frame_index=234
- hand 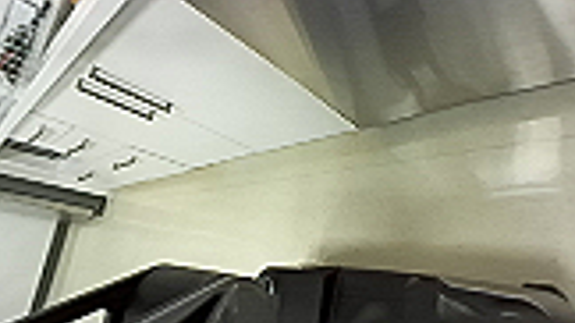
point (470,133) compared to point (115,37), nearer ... point (115,37)
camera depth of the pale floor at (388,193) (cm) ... 99.4
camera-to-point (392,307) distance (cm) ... 68.5
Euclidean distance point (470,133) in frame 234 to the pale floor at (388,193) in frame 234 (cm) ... 28.3
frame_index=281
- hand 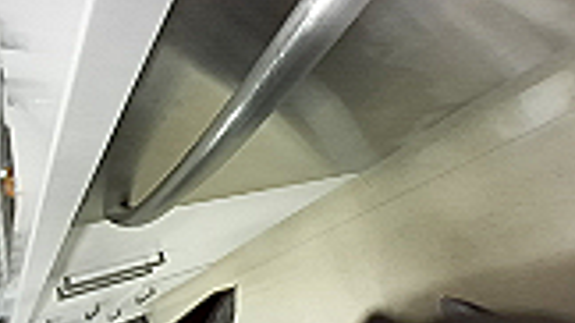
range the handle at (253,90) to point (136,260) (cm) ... 81.9
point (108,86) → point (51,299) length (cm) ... 98.5
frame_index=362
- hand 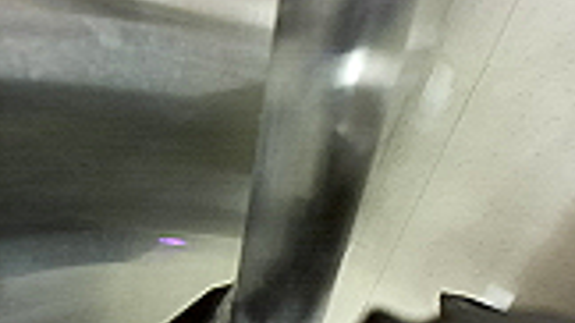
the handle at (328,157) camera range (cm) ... 9.3
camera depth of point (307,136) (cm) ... 9.2
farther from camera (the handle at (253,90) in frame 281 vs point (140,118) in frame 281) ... point (140,118) in frame 281
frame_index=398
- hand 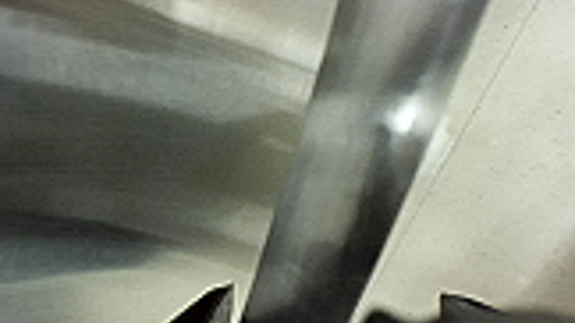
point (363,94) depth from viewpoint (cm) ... 8.8
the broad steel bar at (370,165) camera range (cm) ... 9.0
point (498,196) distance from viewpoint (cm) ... 71.1
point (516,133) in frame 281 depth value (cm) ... 73.8
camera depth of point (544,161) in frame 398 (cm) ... 69.2
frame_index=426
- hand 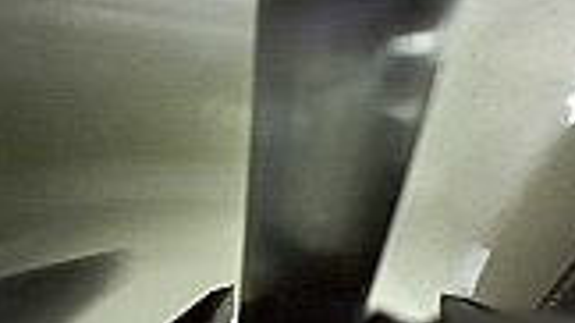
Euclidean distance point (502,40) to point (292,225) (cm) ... 68.4
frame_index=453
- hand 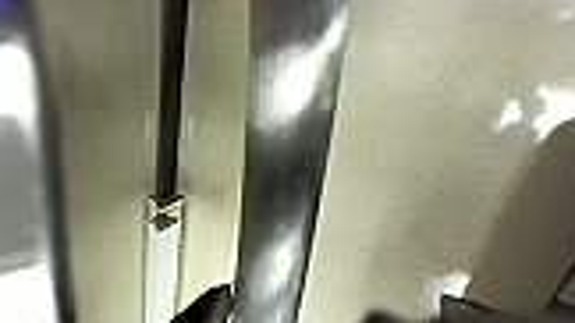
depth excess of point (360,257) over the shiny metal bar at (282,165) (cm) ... 43.9
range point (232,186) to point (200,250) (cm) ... 23.8
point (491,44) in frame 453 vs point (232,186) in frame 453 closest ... point (491,44) in frame 453
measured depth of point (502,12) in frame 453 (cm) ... 51.6
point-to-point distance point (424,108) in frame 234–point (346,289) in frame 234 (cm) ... 52.1
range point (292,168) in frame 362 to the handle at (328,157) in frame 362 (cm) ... 1.1
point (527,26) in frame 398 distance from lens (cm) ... 64.3
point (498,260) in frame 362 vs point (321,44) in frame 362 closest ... point (321,44) in frame 362
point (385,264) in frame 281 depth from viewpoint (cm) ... 98.7
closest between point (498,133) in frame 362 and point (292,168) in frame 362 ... point (292,168) in frame 362
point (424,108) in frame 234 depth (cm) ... 87.8
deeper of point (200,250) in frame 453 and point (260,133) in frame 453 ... point (200,250) in frame 453
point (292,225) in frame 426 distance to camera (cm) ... 8.1
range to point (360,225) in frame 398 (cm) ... 9.4
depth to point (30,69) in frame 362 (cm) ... 22.3
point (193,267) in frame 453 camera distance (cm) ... 96.0
